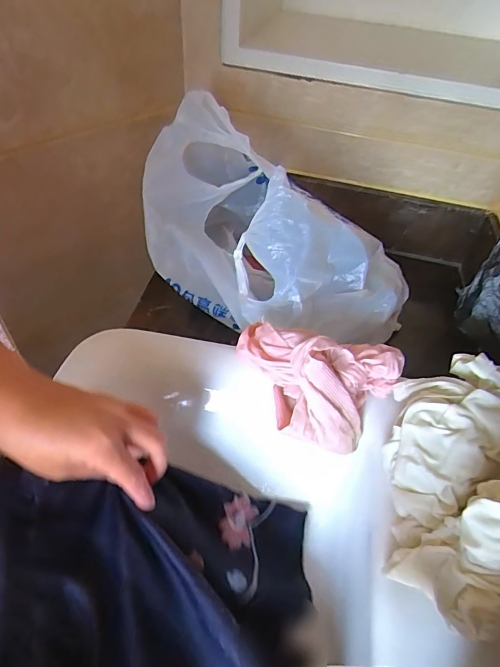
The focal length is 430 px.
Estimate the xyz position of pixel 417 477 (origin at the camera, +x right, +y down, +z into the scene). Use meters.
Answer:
(0.122, 0.105, 0.312)

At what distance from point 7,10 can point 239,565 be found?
2.248ft

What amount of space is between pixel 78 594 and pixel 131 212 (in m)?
0.551

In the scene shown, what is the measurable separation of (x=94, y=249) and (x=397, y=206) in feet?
1.641

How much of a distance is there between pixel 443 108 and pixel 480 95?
0.178 ft

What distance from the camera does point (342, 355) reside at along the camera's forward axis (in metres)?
0.381

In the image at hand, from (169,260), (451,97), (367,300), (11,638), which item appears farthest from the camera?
(451,97)

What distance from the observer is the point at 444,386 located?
1.152 ft

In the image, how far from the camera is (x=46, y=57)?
574 mm

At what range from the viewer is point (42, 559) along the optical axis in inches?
11.73

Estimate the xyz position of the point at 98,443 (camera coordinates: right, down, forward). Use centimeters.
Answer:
(-10.2, 7.4, 28.8)

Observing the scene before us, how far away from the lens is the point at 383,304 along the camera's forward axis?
48.9cm

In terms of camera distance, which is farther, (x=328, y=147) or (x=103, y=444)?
(x=328, y=147)

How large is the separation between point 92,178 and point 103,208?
4.5 centimetres

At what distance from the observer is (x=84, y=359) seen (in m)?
0.455

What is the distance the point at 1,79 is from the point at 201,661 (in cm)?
70.0

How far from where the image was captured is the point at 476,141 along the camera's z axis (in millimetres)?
619

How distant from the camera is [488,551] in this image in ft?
0.756

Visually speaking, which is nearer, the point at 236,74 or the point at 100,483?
the point at 100,483

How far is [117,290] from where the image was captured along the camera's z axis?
2.469 ft

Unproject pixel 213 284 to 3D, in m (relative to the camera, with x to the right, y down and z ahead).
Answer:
(-0.044, -0.060, 0.524)

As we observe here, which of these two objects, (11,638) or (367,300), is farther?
(367,300)

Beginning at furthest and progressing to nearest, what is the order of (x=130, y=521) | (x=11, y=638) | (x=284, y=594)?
1. (x=284, y=594)
2. (x=130, y=521)
3. (x=11, y=638)
